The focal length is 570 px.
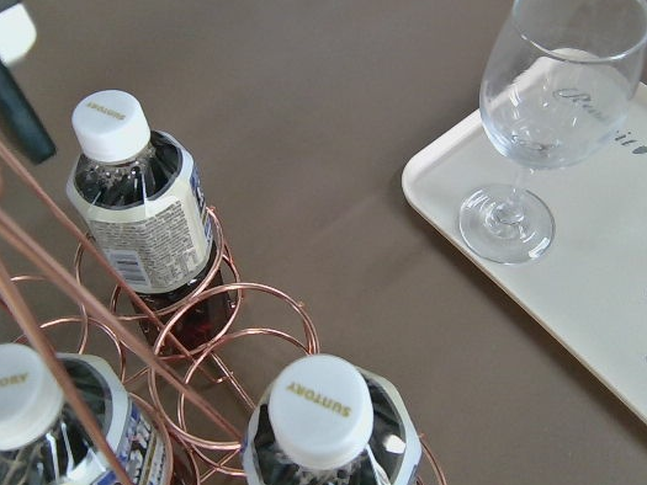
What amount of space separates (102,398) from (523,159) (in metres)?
0.246

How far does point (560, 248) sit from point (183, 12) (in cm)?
44.4

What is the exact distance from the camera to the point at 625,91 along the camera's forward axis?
27.9 centimetres

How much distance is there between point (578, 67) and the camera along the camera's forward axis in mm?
261

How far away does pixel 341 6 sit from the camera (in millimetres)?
579

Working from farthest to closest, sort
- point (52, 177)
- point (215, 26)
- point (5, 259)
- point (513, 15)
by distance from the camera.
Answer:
point (215, 26)
point (52, 177)
point (5, 259)
point (513, 15)

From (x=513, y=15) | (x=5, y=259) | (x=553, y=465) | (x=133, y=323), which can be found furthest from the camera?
(x=5, y=259)

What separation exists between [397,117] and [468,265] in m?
0.154

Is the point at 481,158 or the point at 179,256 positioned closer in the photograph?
the point at 179,256

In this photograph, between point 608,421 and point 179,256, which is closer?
point 179,256

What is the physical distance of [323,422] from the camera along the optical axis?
18.3 cm

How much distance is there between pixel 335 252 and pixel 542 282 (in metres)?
0.153

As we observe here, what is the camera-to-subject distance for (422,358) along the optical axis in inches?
15.65

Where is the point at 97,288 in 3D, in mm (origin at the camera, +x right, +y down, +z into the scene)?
(-177, 36, 447)

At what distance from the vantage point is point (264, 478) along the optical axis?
0.650 ft

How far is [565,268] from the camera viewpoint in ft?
1.369

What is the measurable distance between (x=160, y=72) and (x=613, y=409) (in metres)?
0.481

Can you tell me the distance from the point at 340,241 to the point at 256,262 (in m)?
0.068

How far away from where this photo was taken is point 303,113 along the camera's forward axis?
51.5 centimetres

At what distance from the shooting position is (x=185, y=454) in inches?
13.90

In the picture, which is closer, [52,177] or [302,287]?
[302,287]

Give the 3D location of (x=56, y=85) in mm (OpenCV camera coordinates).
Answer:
(-269, -158, 563)

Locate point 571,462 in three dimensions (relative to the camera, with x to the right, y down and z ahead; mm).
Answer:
(153, 136, 358)
